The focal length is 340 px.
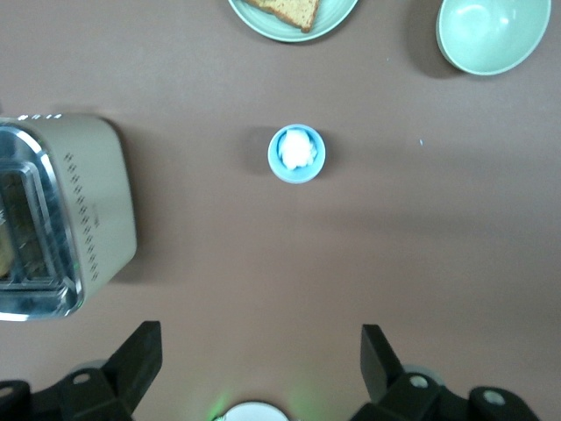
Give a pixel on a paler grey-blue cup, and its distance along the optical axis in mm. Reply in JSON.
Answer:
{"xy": [296, 153], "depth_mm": 501}

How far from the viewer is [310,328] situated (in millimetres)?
635

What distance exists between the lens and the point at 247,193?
1.840ft

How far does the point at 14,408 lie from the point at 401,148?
20.90 inches

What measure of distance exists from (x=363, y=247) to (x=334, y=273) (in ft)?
0.22

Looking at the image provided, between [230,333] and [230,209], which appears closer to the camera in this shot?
[230,209]

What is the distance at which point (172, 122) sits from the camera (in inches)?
20.84

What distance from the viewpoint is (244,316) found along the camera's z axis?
631mm

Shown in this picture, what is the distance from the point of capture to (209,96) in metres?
0.52

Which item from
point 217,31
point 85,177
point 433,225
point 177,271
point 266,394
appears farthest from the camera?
point 266,394

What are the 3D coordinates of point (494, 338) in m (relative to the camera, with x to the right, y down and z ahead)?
(0.396, 0.233, 0.630)

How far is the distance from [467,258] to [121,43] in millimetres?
652

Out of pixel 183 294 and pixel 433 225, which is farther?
pixel 183 294

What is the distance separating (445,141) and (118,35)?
1.695ft

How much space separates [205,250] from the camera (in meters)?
0.59

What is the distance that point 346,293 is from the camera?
0.61m

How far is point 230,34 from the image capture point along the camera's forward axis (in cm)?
48.9

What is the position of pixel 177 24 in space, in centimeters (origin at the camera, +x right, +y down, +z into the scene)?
(-15.3, -27.4, 48.7)
